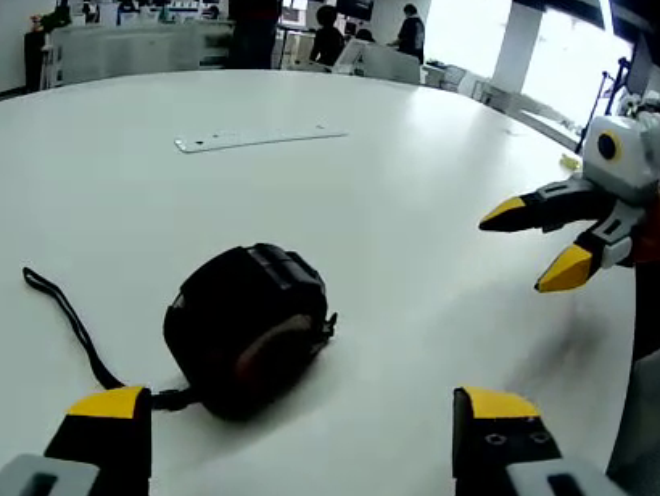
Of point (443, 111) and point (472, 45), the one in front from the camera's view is point (443, 111).
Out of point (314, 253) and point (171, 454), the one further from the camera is point (314, 253).
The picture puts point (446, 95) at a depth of 153.1 centimetres.
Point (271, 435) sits 16.7 centimetres from the camera.
